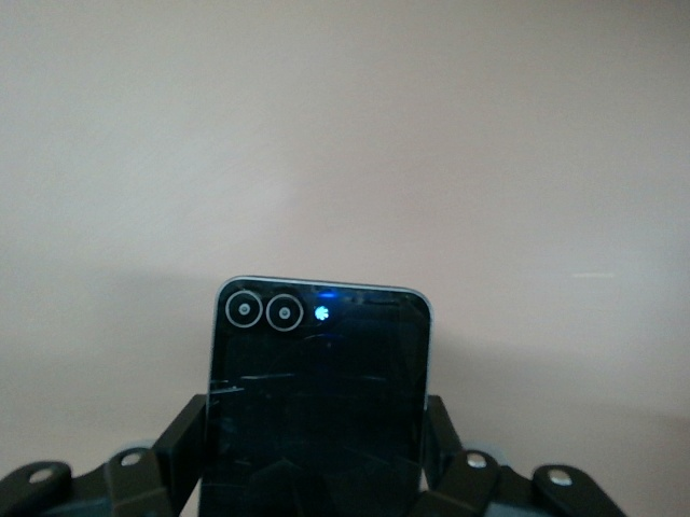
Q: how far away is the small squarish black phone @ <318, 377> from the camera in this shot
A: 97 millimeters B: 212 millimeters C: 143 millimeters
A: C
Q: Camera distance of the point at <661, 354>?
A: 257 millimeters B: 403 millimeters
A: A
Q: How far away does the point at <552, 393> sit from the point where this was shot?
A: 533 millimeters B: 249 millimeters
A: B
Q: quick check: the point at <226, 344> or the point at <195, 375> closer to cam?
A: the point at <195, 375> B: the point at <226, 344>
A: B
Q: Tell me the distance from the viewpoint to the point at <14, 204>.
A: 223 millimeters B: 383 millimeters C: 130 millimeters
A: A
Q: I'd like to know the distance between the small squarish black phone @ <318, 377> and the point at <661, 354>.
A: 773 millimeters B: 235 millimeters C: 426 millimeters
A: B
Q: What's the camera depth reading for the point at <340, 197>?
A: 505 millimeters B: 240 millimeters
A: B
Q: What distance is the point at <220, 107> from the camera at?
A: 235 millimeters B: 139 millimeters
A: A
